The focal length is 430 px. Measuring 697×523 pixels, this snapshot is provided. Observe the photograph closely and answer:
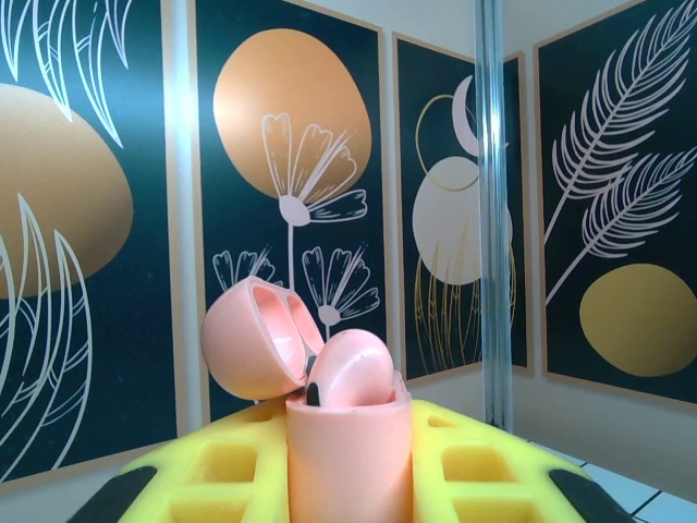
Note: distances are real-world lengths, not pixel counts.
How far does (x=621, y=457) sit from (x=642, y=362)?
0.538 ft

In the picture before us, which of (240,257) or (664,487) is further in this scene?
(664,487)

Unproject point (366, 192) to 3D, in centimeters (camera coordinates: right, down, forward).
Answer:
(3.4, -12.0, 72.3)

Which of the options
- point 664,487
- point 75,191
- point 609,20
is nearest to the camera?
point 75,191

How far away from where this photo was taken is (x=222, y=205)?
23.11 inches

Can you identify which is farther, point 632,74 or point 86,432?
point 632,74

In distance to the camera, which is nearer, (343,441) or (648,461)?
(343,441)

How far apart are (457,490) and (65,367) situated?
54.6 centimetres

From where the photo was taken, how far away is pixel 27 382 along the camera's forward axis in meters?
0.465

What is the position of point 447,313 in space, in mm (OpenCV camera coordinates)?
(194, 95, 831)

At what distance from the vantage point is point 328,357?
0.077m

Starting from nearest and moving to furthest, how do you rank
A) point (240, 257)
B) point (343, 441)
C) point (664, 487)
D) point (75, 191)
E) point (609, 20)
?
point (343, 441) → point (75, 191) → point (240, 257) → point (664, 487) → point (609, 20)

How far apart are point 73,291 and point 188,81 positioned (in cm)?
30.0

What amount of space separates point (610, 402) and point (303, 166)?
64.1cm

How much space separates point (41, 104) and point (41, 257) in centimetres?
17.0

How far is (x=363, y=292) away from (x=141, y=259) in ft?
1.128

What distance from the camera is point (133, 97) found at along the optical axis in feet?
1.719

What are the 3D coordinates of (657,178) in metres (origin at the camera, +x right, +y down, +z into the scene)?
(0.477, -0.132, 0.655)

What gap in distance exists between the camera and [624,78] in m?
0.683

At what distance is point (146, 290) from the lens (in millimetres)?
533

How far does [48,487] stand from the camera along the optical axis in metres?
0.474

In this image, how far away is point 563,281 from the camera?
2.574ft

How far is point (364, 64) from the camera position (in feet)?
2.367
